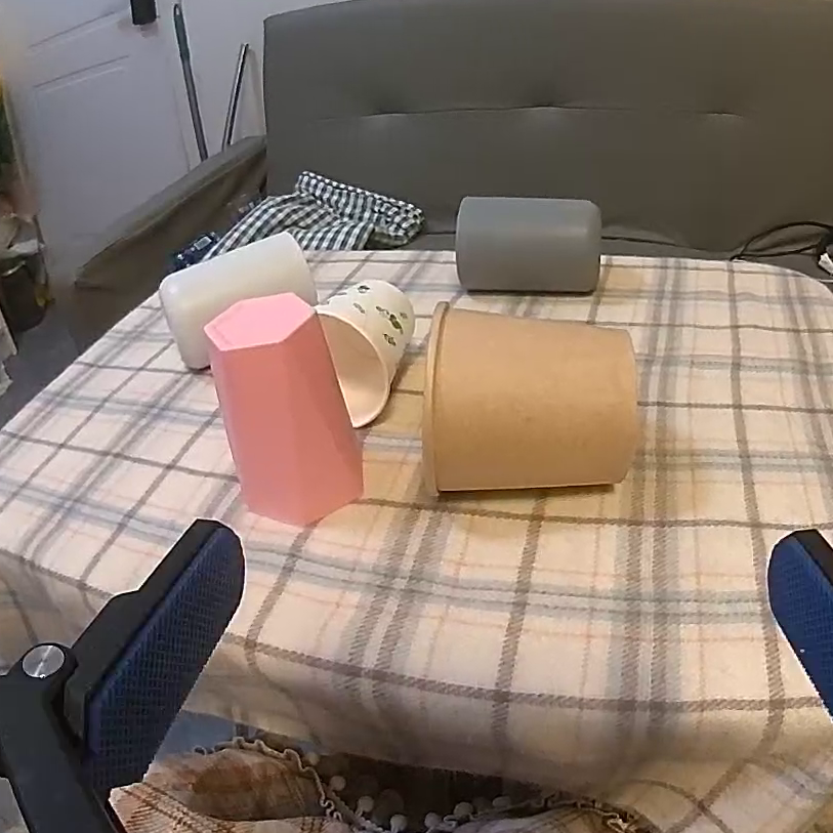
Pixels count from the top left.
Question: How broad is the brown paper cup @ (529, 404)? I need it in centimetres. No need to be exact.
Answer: 9 centimetres.

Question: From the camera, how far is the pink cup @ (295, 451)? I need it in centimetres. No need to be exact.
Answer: 27 centimetres.

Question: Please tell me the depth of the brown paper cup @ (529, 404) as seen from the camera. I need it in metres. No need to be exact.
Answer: 0.26 metres.

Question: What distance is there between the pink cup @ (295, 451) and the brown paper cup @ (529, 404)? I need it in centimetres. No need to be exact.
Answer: 11 centimetres.

